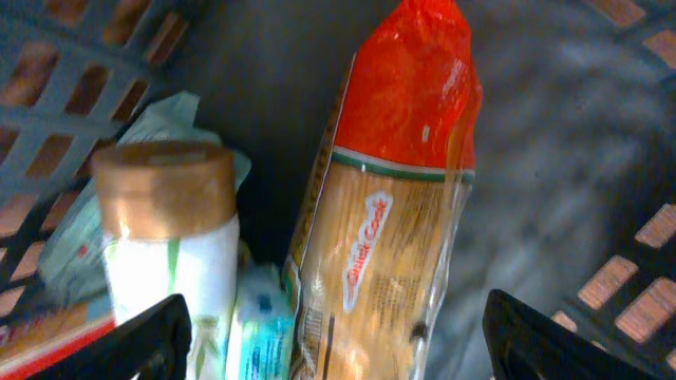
**Question:** Shove the barcode away from the brown cap @ [169, 232]: does it go right or left in this picture?
**Answer:** Right.

**Question:** If the gripper moves left in the camera's view, relative to the pale green pouch is it heading away from it or toward it?
**Answer:** Toward it.

**Question:** Which side of the barcode, left or right from the camera's view, can a gripper come in from sideways with no risk of bumping the brown cap @ [169, 232]?
**Answer:** Right.

**Question:** If you swept your eyes down from the top edge of the picture, which of the barcode or the pale green pouch would you come to first?
**Answer:** The pale green pouch.

**Question:** Moving the pale green pouch the greatest distance sideways to touch a side border, which border, left or right, would it touch?
**Answer:** Right.

